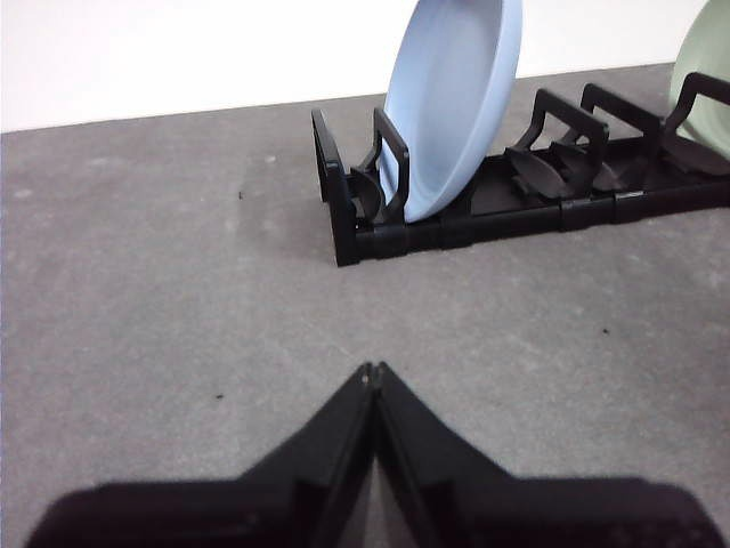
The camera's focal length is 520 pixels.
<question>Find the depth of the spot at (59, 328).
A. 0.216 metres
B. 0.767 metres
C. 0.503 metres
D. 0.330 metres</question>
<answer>D</answer>
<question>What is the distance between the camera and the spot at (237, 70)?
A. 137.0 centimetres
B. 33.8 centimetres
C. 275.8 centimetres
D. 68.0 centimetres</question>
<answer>D</answer>
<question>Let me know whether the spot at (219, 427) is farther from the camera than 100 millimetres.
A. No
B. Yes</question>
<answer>B</answer>
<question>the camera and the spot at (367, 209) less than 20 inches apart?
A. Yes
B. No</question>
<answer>A</answer>
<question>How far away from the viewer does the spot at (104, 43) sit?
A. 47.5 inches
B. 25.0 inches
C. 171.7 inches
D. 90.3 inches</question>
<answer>B</answer>
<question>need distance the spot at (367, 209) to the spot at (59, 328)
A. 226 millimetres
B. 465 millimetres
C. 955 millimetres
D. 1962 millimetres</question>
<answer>A</answer>
